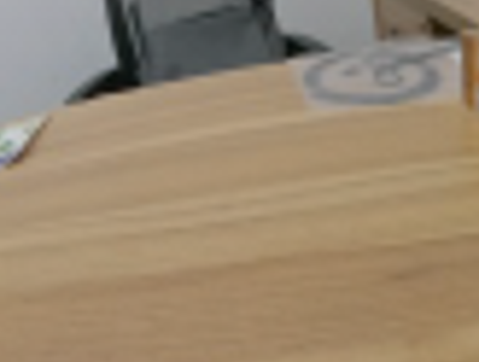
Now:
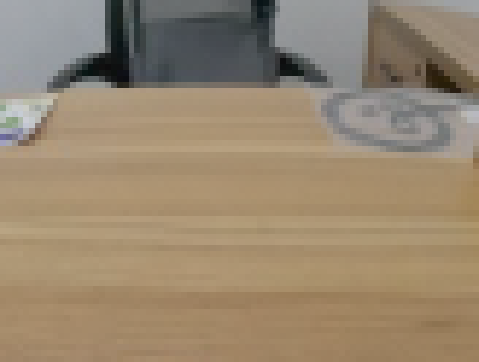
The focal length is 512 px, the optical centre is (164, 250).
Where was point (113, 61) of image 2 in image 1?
[125, 72]
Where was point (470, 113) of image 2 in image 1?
[456, 52]
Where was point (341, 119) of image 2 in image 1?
[321, 84]
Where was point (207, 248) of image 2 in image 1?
[167, 231]
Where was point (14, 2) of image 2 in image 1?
[26, 34]
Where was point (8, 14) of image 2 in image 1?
[23, 47]
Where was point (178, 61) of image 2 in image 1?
[183, 62]
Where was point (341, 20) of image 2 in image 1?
out of view
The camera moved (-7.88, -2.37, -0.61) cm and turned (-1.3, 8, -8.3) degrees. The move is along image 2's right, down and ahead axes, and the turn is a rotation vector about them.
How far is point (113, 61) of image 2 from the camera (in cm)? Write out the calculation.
Match in image 1: (125, 72)
Lens distortion: too large to triangulate
Depth: about 127.3 cm
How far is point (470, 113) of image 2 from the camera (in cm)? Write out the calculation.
Match in image 1: (456, 52)
Lens distortion: too large to triangulate
Depth: about 56.2 cm
